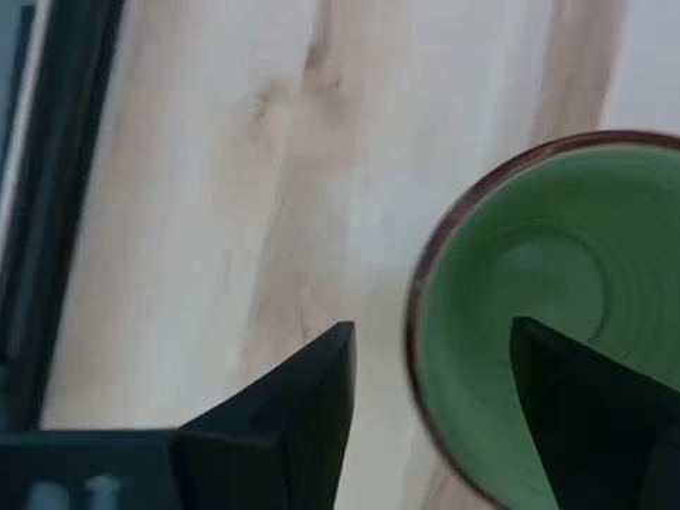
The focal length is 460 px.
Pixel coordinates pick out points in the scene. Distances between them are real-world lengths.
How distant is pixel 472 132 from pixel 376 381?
11.8 centimetres

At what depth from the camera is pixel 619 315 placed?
0.160 meters

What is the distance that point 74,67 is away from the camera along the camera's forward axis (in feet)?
0.746

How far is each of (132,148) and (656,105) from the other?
237 mm

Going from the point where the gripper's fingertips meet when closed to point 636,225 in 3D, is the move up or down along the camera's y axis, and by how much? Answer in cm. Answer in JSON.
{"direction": "up", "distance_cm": 2.9}

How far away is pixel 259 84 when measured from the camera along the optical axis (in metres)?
0.217

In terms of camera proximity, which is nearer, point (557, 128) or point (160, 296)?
point (557, 128)

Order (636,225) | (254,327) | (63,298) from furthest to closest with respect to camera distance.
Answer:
(63,298)
(254,327)
(636,225)

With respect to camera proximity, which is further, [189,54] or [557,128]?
[189,54]

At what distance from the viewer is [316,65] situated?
0.211 meters

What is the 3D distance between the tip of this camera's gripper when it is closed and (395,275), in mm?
96

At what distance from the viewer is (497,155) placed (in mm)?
192

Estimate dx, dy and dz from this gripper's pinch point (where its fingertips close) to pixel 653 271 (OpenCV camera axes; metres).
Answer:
(0.079, -0.015, 0.029)

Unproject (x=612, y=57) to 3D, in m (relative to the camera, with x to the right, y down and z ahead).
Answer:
(0.114, -0.083, 0.181)

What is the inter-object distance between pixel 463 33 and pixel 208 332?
0.178 m

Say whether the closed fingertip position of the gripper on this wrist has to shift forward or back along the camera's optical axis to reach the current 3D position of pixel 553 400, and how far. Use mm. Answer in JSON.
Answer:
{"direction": "back", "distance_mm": 28}

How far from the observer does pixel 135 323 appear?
233mm

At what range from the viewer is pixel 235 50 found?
22.0cm

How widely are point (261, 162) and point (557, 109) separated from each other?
5.24 inches

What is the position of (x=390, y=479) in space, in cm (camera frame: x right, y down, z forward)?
(2.3, 10.1, 20.4)

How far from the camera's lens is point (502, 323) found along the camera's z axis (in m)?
0.183

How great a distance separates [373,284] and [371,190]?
0.042m

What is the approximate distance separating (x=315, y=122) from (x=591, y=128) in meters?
0.120

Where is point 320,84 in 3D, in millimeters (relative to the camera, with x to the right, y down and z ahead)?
(-8, -77, 210)

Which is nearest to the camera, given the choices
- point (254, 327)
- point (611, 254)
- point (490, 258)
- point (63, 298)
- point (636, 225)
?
point (636, 225)

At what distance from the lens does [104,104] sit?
235mm

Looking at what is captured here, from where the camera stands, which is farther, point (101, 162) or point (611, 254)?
point (101, 162)
